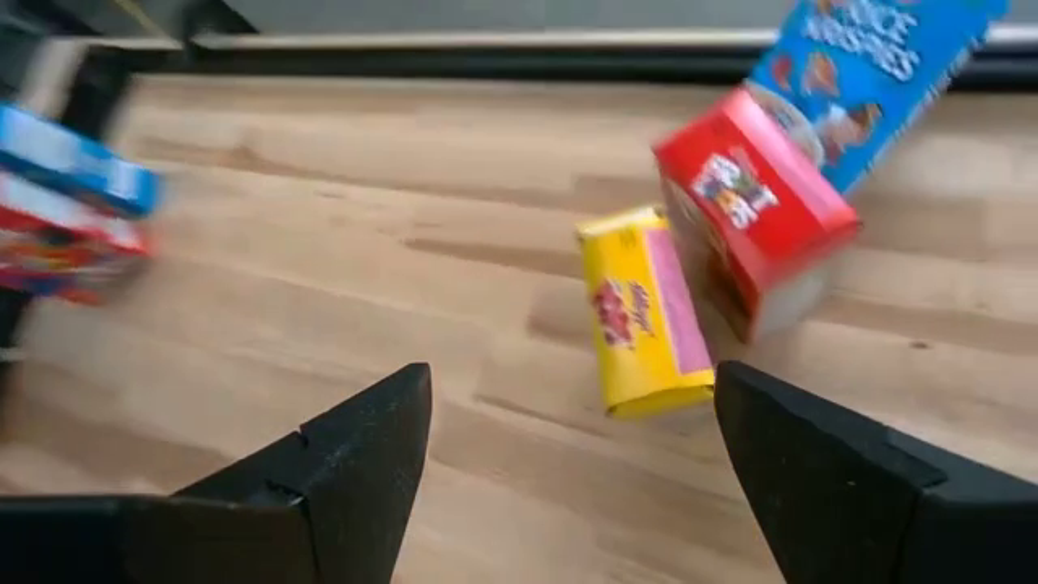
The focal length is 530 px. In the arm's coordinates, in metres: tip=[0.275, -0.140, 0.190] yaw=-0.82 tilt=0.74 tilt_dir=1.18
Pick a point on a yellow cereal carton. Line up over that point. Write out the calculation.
Yellow cereal carton: at (654, 357)
Where the gripper would land: (648, 413)
Error right in the picture ≈ 0.005 m
Error up in the picture ≈ 0.019 m
Picture right, in the arm's axes = (cos(yaw), sin(yaw)) = (cos(-0.82), sin(-0.82)) = (0.682, -0.731)
Picture up, in the arm's axes = (-sin(yaw), cos(yaw)) = (0.731, 0.682)
Move = error right * picture right + error up * picture up = 0.005 * (0.682, -0.731) + 0.019 * (0.731, 0.682) = (0.017, 0.009) m
New position = tip + move = (0.275, -0.140) + (0.017, 0.009) = (0.292, -0.131) m
Distance to move = sqrt(0.017^2 + 0.009^2) = 0.019 m
Lined up to begin with (within 0.02 m)? 0.019 < 0.02, so yes
